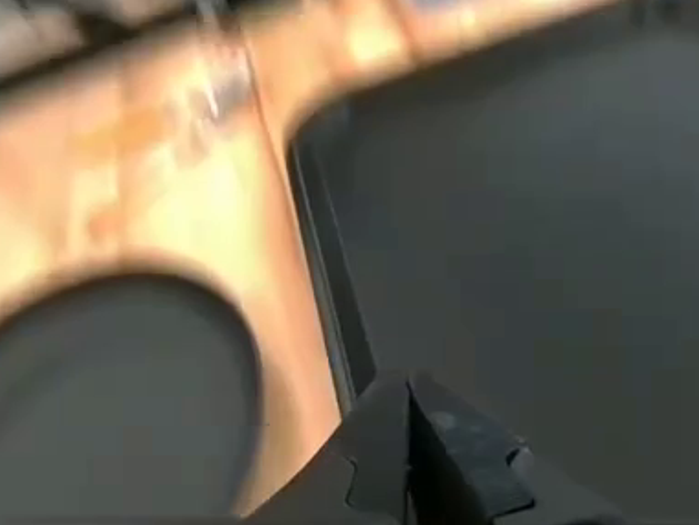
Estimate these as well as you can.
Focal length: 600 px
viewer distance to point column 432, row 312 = 34.3cm
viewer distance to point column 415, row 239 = 38.3cm
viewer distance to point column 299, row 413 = 32.7cm
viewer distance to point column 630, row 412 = 27.8cm
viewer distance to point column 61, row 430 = 36.0cm
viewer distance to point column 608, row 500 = 6.0cm
